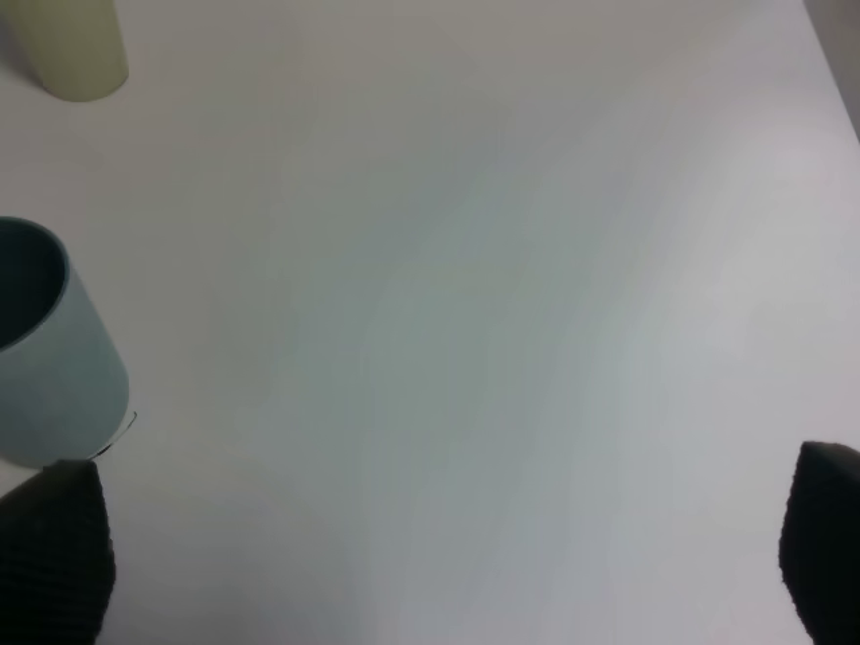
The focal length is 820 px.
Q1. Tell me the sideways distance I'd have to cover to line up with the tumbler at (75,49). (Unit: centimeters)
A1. 17 left

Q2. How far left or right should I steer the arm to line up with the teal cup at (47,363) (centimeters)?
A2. 12 left

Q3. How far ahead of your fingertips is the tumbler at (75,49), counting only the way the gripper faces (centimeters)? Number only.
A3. 33

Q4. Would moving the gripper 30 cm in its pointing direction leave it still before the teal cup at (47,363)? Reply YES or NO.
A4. NO

